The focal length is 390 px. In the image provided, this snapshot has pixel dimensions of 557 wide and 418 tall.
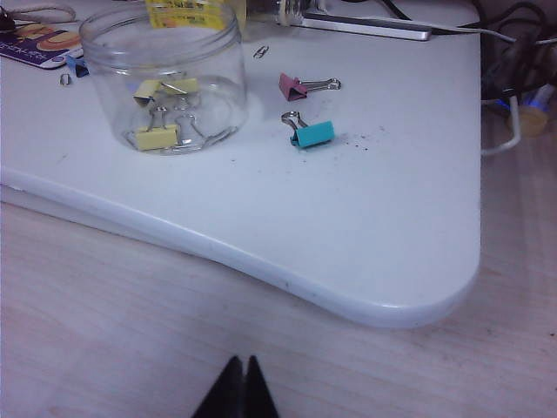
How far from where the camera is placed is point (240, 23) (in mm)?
394

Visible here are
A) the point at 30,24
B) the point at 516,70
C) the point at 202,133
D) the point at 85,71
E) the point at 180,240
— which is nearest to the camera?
the point at 180,240

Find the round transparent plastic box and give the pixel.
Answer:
(164, 77)

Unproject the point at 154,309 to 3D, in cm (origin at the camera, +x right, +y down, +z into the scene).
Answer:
(-7.9, 6.2, 24.2)

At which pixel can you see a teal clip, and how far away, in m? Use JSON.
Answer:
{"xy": [311, 132], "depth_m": 0.256}

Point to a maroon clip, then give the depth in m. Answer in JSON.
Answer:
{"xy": [295, 85], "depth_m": 0.309}

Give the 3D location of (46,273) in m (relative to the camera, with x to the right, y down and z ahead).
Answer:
(-0.156, 0.044, 0.263)

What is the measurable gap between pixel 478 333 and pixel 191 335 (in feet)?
0.539

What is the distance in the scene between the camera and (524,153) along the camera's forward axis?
0.349 m

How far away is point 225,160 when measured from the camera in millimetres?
253

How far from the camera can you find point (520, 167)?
33.5 centimetres

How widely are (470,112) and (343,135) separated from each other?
9.9cm

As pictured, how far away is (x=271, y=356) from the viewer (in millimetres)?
219

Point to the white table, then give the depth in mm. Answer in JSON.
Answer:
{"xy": [365, 226], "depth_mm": 209}

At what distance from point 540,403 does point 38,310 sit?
0.285 meters

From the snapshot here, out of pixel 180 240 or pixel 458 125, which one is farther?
pixel 458 125

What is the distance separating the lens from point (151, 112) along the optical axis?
0.806 feet

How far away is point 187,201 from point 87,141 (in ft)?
0.329

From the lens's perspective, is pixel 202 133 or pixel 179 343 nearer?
pixel 179 343

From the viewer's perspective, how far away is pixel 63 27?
0.433 m

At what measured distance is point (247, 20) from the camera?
42.1 centimetres
